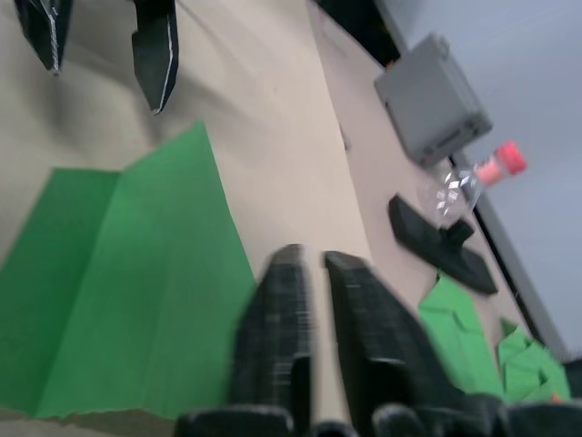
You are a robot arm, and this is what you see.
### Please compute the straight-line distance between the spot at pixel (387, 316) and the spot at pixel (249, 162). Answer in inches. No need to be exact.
7 in.

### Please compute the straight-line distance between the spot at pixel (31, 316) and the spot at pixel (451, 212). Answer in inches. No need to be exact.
18 in.

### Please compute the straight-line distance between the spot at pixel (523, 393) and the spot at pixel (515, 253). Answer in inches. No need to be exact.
12 in.

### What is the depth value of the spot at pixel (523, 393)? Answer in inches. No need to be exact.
12 in.

